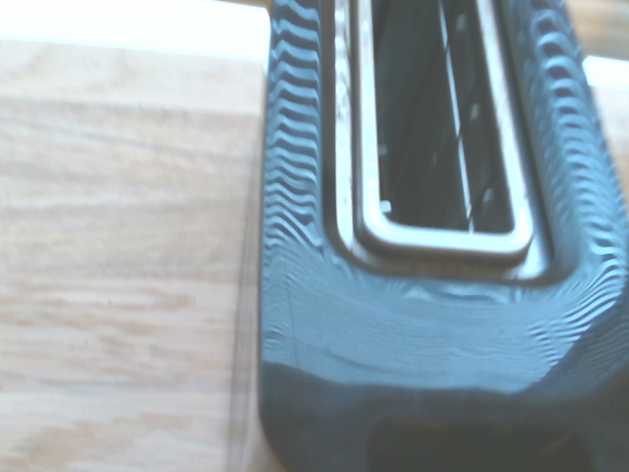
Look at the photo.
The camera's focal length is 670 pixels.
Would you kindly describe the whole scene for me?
A dark, glossy toaster fills much of the right side of the view, seen from above, with a silvery metal frame around its long open slot. It rests on a pale wood-grain surface that takes up most of the left side. Bright light washes out the area near the top left, and the image is somewhat blurry.

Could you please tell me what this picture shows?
The picture shows a close-up, slightly blurry view of a dark toaster with a long metal-rimmed slot, on a light wood-grain surface.

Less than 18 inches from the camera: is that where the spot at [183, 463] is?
Yes

